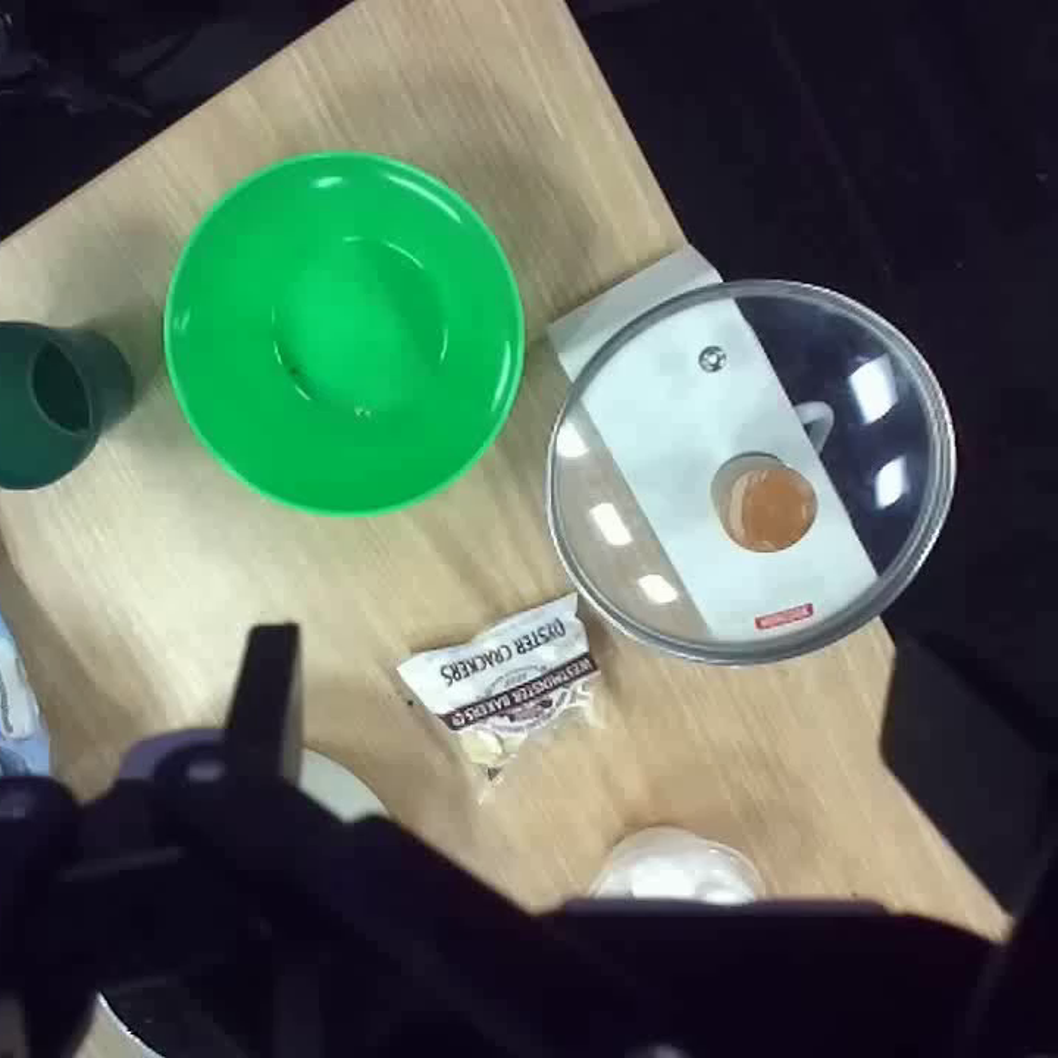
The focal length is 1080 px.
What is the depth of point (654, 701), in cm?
57.7
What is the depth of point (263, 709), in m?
0.13
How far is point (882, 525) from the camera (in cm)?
45.8
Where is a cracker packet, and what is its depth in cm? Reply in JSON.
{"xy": [506, 684], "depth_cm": 56.0}
